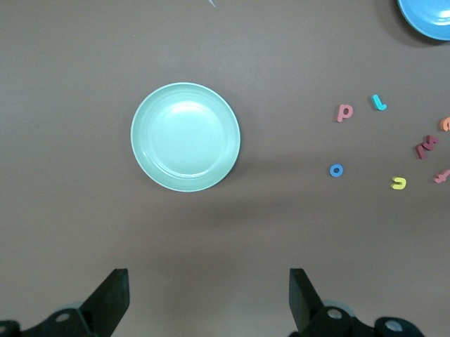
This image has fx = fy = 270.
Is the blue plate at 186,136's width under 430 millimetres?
yes
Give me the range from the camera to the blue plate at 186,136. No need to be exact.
Roughly 51 centimetres.
